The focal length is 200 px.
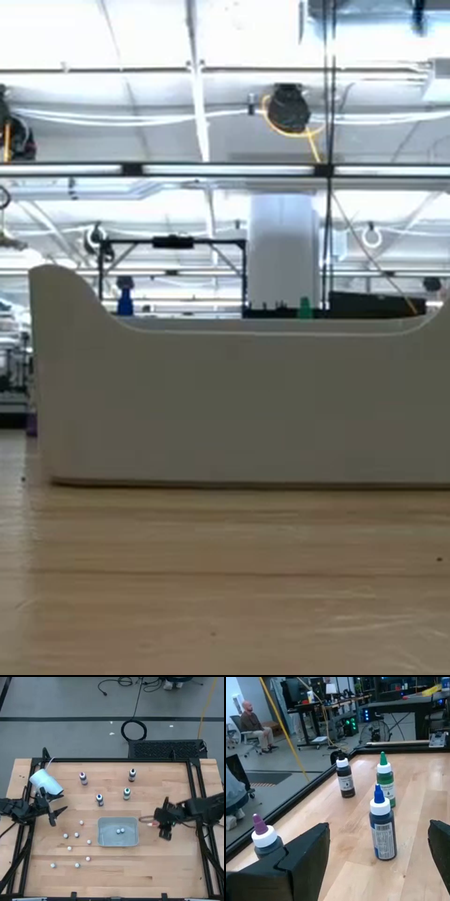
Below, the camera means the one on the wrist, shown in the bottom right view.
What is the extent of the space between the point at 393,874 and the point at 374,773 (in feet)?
1.229

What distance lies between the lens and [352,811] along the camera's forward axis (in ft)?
1.450

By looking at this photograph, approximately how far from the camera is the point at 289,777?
314.4 cm

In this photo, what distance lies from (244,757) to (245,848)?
194.20 inches

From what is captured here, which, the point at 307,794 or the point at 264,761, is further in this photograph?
the point at 264,761

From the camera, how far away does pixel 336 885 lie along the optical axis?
10.98 inches

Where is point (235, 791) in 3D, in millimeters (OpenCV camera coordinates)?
(-899, 20, 1868)

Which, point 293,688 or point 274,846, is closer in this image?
point 274,846

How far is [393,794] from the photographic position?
0.412 m

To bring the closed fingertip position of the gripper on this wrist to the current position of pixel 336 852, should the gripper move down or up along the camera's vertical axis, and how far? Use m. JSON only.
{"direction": "down", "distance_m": 0.086}

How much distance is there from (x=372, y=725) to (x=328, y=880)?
10.941 ft

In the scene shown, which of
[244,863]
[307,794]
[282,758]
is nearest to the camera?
[244,863]

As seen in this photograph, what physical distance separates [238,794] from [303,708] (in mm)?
2497

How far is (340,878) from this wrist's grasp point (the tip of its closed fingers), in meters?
0.212

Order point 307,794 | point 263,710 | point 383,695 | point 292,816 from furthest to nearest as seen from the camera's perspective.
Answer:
point 263,710
point 383,695
point 307,794
point 292,816

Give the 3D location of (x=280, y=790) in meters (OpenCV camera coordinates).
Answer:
(-0.746, 0.013, 2.769)

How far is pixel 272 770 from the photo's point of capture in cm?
367.4

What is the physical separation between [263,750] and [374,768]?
14.921 feet

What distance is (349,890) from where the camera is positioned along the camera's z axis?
0.267m

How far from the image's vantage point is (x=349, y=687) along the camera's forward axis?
408.5cm

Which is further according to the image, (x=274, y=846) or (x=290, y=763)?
(x=290, y=763)

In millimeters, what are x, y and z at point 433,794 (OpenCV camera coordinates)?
(215, 13, 430)

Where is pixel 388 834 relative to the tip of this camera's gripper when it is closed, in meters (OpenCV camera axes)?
(0.050, 0.043, 0.169)

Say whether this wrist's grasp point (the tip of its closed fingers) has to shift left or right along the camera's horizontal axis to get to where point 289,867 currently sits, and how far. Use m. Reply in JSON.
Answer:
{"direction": "left", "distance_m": 0.036}

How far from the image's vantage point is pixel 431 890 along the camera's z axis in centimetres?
23.8

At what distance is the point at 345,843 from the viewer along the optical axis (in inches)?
13.95

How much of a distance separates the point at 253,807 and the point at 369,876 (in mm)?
2412
